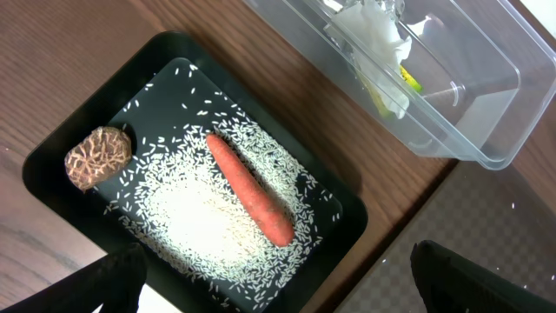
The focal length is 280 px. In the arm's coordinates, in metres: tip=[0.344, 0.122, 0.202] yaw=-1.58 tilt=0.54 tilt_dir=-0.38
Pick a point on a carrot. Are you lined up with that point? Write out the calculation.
Carrot: at (265, 212)
Where the gripper would land: (237, 198)
Offset right in the picture ~ 0.026 m
Offset up in the picture ~ -0.013 m
Picture right, in the arm's axes = (cos(yaw), sin(yaw)) = (cos(-1.58), sin(-1.58)) = (-0.009, -1.000)
Picture up, in the arm's axes = (-sin(yaw), cos(yaw)) = (1.000, -0.009)
Move = offset right * picture right + offset up * picture up = 0.026 * (-0.009, -1.000) + (-0.013) * (1.000, -0.009) = (-0.013, -0.026) m
Goal = tip + move = (0.344, 0.122) + (-0.013, -0.026) = (0.331, 0.096) m
Distance to move = sqrt((-0.013)**2 + (-0.026)**2) = 0.029 m
Lined up (within 0.02 m)? 0.029 >= 0.02, so no
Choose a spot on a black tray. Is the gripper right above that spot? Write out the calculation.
Black tray: at (78, 207)
Where the gripper would land: (237, 198)
Offset right in the picture ~ -0.149 m
Offset up in the picture ~ -0.008 m
Picture right, in the arm's axes = (cos(yaw), sin(yaw)) = (cos(-1.58), sin(-1.58)) = (-0.009, -1.000)
Picture up, in the arm's axes = (-sin(yaw), cos(yaw)) = (1.000, -0.009)
Move = offset right * picture right + offset up * picture up = -0.149 * (-0.009, -1.000) + (-0.008) * (1.000, -0.009) = (-0.007, 0.149) m
Goal = tip + move = (0.344, 0.122) + (-0.007, 0.149) = (0.337, 0.271) m
Distance to move = sqrt((-0.007)**2 + 0.149**2) = 0.149 m
Lined up (within 0.02 m)? 0.149 >= 0.02, so no
